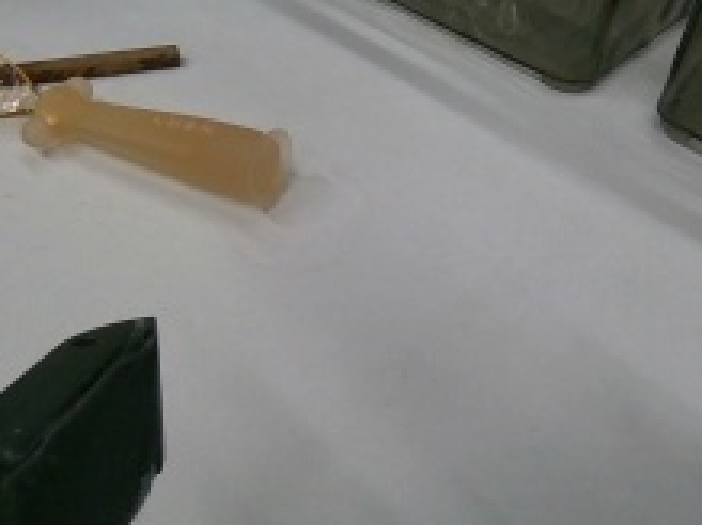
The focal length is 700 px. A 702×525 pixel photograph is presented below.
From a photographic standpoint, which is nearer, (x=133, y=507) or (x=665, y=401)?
(x=133, y=507)

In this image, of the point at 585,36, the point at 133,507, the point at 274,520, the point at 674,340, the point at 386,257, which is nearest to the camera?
the point at 133,507

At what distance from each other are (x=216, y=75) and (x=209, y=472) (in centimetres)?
14.0

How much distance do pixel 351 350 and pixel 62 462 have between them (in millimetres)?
95

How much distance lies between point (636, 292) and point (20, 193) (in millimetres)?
166

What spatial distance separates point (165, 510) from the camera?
0.437 ft

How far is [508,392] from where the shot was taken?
0.482 feet

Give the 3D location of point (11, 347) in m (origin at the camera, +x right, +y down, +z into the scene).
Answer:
(-0.078, 0.020, 0.162)

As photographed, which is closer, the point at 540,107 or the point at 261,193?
the point at 261,193

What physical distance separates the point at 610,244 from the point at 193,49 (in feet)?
0.503

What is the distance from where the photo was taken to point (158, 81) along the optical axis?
0.759ft

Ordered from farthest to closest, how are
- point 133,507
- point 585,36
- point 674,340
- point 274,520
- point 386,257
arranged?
point 585,36 → point 386,257 → point 674,340 → point 274,520 → point 133,507

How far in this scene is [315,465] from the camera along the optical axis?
13.8 centimetres

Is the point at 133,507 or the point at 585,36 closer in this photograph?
the point at 133,507

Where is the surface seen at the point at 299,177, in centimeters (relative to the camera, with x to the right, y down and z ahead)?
(-1.4, -2.3, 19.6)

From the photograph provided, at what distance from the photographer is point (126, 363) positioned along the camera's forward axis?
0.260ft

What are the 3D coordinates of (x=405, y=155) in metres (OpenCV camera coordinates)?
(0.016, -0.030, 0.200)

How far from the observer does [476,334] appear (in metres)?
0.157

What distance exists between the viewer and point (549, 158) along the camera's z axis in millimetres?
196

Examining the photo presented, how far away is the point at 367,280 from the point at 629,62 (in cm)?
12.3

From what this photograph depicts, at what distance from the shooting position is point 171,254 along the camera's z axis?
179 millimetres

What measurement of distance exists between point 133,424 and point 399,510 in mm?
67

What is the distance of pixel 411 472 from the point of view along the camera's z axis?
0.136 m
